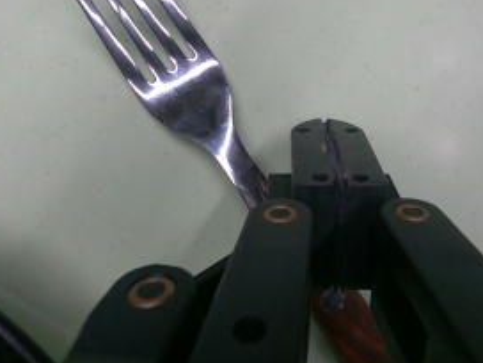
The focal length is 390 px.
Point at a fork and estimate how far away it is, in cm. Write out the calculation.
Pixel: (183, 95)
Edges: (135, 93), (205, 44)
Apparent span = √((205 - 135)² + (93 - 44)²) = 85 px
True span ≈ 2.4 cm
Depth = focal length · true span / apparent span = 390 · 2.4 / 85 = 11.0 cm
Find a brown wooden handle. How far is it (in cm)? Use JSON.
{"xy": [347, 324], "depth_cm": 9.3}
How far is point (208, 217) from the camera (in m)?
0.107
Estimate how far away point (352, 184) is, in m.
0.079
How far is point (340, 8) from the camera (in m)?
0.118
